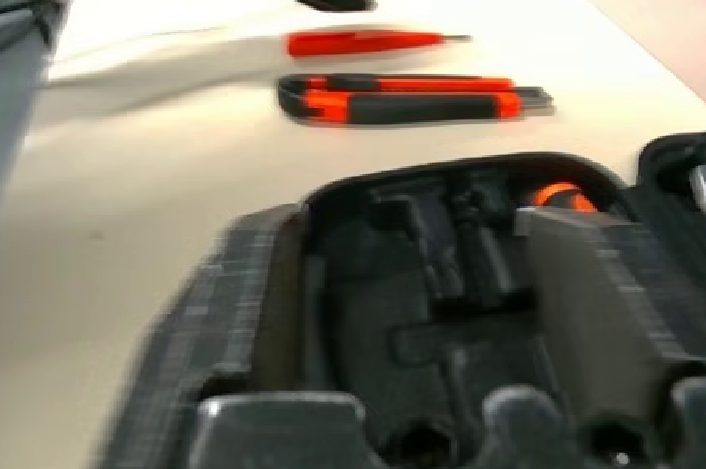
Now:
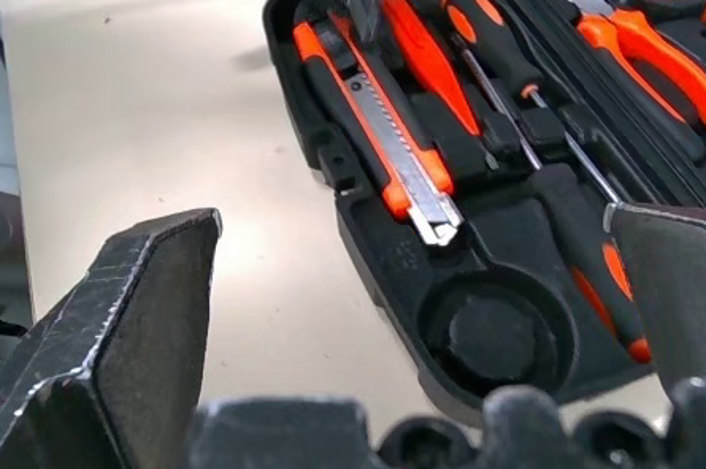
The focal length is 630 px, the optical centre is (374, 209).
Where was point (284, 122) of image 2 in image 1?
hidden
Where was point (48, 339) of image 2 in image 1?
on the gripper
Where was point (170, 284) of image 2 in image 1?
on the gripper
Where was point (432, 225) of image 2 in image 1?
out of view
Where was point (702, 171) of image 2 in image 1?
out of view
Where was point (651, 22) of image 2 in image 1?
out of view
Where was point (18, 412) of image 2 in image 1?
on the gripper
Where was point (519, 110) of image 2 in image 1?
hidden
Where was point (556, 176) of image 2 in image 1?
out of view
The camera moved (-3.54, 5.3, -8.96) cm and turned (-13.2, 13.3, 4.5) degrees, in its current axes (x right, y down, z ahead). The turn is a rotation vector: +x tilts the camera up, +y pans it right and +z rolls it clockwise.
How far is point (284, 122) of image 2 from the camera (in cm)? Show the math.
Same point in image 1: hidden, so can't triangulate
Depth ≈ 30.7 cm
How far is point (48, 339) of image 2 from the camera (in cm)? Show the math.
Same point in image 1: it moves with the camera, so can't triangulate
Depth ≈ 6.1 cm
